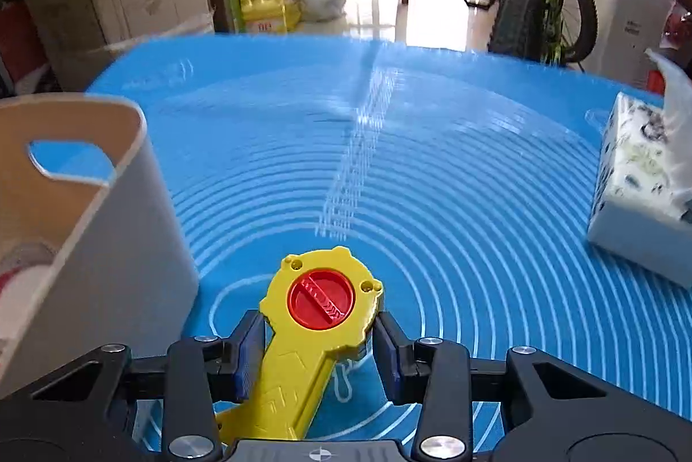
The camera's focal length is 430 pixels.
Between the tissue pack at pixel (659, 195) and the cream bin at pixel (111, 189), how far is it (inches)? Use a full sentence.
Measured in 3D, the distance from the cream bin at pixel (111, 189) to the tissue pack at pixel (659, 195) is 11.2 in.
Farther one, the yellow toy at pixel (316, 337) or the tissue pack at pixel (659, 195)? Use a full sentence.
Of the yellow toy at pixel (316, 337) and the tissue pack at pixel (659, 195), the one sitting further away is the tissue pack.
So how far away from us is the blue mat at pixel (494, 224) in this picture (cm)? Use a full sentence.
The blue mat at pixel (494, 224) is at a depth of 26.2 cm.
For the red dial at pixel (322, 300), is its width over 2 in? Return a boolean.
false
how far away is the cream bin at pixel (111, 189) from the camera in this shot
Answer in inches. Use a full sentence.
From the viewpoint of this photo, the cream bin at pixel (111, 189) is 5.4 in away.
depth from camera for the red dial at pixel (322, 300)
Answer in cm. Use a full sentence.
The red dial at pixel (322, 300) lies at roughly 14.0 cm from the camera.
